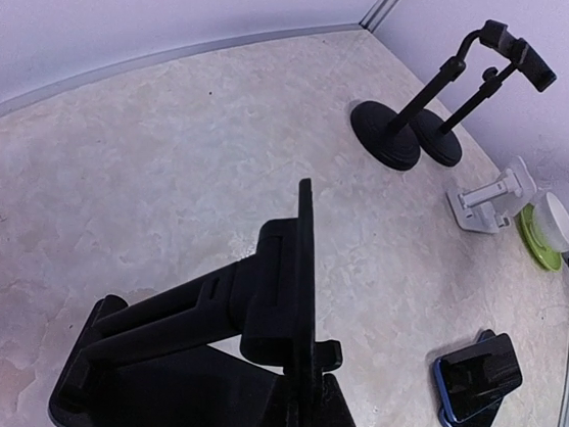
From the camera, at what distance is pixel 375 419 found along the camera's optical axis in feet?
0.843

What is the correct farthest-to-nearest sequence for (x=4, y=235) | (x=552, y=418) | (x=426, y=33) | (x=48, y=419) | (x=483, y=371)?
(x=426, y=33) > (x=552, y=418) > (x=483, y=371) > (x=4, y=235) > (x=48, y=419)

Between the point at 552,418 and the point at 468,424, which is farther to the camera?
the point at 552,418

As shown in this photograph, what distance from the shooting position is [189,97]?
0.344m

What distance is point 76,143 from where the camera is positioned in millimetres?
260

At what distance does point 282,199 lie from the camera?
1.086 feet

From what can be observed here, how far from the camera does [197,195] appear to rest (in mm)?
292

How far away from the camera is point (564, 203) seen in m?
0.634

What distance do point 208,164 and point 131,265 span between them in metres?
0.117

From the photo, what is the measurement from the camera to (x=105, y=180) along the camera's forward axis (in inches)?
10.19

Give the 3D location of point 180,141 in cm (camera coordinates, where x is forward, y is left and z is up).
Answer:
(31.2, 9.4, 6.4)

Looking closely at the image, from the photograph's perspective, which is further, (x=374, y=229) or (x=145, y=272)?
(x=374, y=229)

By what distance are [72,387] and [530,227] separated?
0.679 metres

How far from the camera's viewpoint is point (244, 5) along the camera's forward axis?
0.417 meters

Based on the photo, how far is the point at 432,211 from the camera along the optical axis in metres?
0.438

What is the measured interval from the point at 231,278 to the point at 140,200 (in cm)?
19.2

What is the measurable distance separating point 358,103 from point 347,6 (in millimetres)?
272

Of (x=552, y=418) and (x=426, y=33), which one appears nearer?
(x=552, y=418)

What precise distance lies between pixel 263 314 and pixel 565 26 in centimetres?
77.3

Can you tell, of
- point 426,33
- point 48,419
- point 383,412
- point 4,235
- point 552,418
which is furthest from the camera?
point 426,33

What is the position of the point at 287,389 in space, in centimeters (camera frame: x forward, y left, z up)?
(8.1, 0.0, -4.3)

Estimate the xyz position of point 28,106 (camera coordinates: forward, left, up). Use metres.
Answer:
(0.251, 0.225, 0.092)

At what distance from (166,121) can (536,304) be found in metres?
0.580
